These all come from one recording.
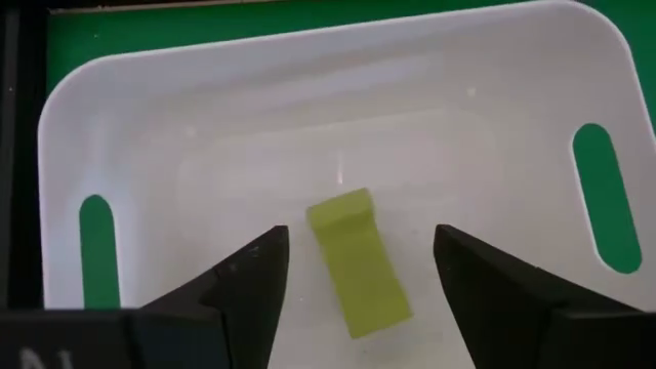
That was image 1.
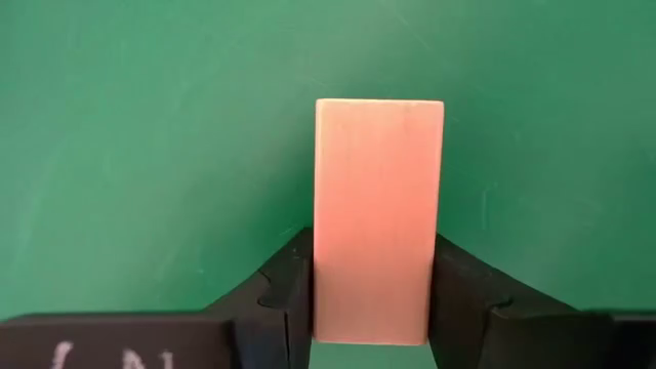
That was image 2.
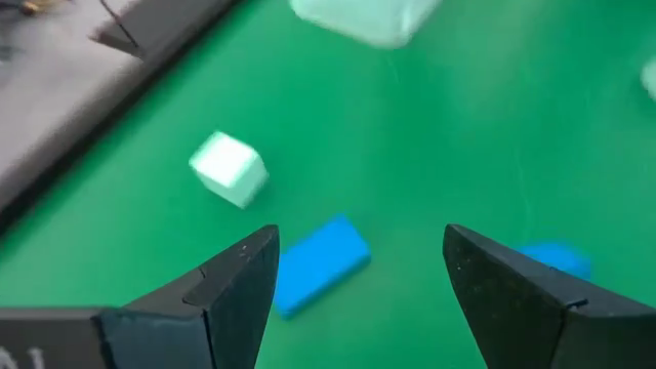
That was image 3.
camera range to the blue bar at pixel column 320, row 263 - 18.5 centimetres
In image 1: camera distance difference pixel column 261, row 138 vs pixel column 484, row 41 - 5.9 centimetres
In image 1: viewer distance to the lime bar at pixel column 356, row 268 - 16.2 centimetres
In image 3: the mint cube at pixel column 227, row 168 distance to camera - 19.8 centimetres
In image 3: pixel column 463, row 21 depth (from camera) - 29.9 centimetres
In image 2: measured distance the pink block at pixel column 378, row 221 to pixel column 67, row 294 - 10.6 centimetres
